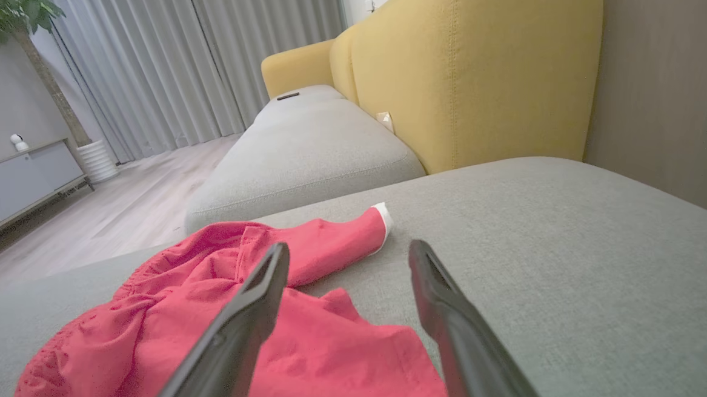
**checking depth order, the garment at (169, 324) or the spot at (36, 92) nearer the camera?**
The garment at (169, 324), it seems.

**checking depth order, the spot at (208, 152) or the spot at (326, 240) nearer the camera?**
The spot at (326, 240), it seems.

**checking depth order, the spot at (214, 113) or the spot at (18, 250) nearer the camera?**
The spot at (18, 250), it seems.

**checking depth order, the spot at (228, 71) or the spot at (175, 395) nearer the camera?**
The spot at (175, 395), it seems.

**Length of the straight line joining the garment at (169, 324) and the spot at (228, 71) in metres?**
Straight line: 3.73 m.

